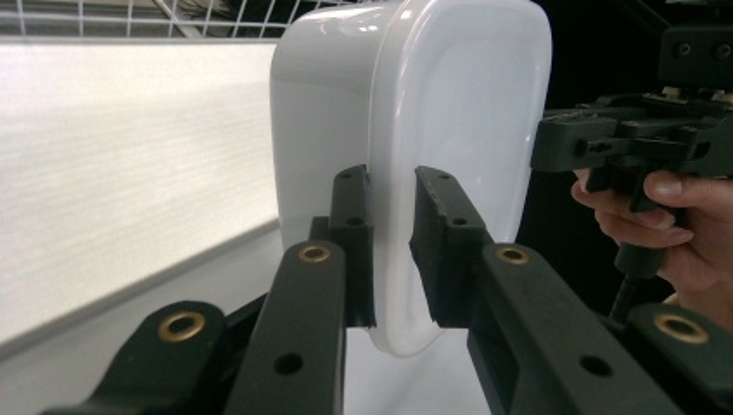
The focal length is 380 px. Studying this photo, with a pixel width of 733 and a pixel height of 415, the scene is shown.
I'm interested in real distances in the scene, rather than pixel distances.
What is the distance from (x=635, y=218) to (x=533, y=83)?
10.7cm

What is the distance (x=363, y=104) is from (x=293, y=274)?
0.233 ft

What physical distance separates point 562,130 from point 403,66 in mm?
107

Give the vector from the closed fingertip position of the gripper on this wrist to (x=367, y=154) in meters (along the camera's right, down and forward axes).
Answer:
(-0.004, -0.013, 0.015)

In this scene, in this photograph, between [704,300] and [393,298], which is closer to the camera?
[393,298]

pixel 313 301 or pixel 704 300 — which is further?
pixel 704 300

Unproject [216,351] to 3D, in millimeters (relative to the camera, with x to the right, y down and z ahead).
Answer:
(-22, 21, 56)

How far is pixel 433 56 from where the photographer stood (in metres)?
0.119

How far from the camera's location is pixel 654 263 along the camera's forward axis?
0.756 feet

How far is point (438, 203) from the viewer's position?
9.0 centimetres

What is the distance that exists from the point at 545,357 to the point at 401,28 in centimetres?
9.3

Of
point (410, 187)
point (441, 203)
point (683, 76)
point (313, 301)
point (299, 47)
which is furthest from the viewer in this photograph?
point (683, 76)

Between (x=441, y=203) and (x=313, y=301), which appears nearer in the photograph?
(x=313, y=301)

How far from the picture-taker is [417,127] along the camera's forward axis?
12.0cm

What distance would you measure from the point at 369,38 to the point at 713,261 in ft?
0.788

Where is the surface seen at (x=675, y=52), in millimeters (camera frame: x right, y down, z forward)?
(175, -88, 211)

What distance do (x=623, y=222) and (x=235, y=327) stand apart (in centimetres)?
24.1

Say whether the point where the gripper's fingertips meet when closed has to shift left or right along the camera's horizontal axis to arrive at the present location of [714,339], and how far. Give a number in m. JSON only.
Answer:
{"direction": "right", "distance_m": 0.047}

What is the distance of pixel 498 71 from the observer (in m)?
0.163

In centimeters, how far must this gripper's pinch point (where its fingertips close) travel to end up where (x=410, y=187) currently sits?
1.9

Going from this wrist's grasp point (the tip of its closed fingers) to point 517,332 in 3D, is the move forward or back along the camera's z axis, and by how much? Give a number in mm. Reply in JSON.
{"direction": "back", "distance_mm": 50}

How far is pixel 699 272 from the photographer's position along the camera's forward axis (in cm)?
22.5

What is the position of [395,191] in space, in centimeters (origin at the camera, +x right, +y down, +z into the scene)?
(0.9, -0.5, 11.8)

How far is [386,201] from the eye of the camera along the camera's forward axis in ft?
0.393

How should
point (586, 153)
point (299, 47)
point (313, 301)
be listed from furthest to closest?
point (586, 153), point (299, 47), point (313, 301)

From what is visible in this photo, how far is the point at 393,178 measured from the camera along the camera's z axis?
0.384ft

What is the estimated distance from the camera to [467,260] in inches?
3.22
